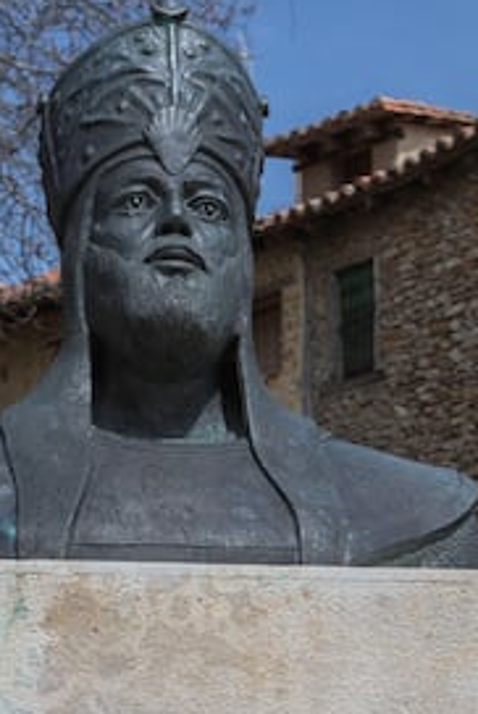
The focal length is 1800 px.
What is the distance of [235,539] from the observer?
3.22 m

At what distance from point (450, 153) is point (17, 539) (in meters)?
16.1

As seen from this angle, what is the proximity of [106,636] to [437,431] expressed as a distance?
16668 mm

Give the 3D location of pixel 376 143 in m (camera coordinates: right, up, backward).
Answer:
(1.68, 2.60, -22.39)

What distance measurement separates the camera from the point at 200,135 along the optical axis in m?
3.45

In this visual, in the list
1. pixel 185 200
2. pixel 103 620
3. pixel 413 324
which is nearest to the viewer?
pixel 103 620

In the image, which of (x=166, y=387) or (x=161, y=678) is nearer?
(x=161, y=678)

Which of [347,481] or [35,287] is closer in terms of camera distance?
[347,481]

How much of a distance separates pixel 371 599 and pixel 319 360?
1832 centimetres

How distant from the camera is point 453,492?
345 centimetres

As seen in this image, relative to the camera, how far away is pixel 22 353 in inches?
895

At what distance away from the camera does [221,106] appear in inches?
138

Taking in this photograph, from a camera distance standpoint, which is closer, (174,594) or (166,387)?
(174,594)

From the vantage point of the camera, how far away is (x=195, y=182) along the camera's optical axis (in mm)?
3436

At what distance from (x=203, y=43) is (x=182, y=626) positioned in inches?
47.1

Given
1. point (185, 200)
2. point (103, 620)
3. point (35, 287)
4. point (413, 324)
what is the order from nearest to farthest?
point (103, 620) < point (185, 200) < point (35, 287) < point (413, 324)

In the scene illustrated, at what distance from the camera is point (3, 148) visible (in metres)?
11.2

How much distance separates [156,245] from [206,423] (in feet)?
1.22

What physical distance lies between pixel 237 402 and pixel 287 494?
0.30m

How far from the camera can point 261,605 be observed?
2960 mm

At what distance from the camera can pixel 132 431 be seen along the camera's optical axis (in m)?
3.49

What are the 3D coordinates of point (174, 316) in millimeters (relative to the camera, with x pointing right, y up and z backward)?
(-120, 75, -3373)

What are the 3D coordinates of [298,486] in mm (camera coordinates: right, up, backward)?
(109, -239, -3311)
